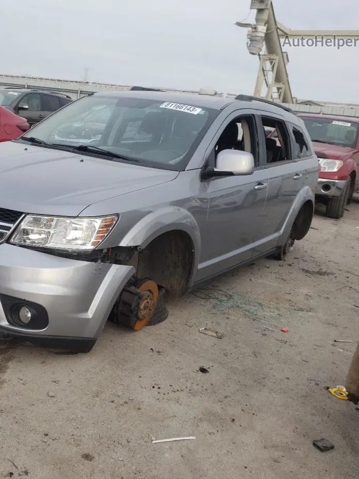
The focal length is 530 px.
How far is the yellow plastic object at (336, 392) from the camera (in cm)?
360.0
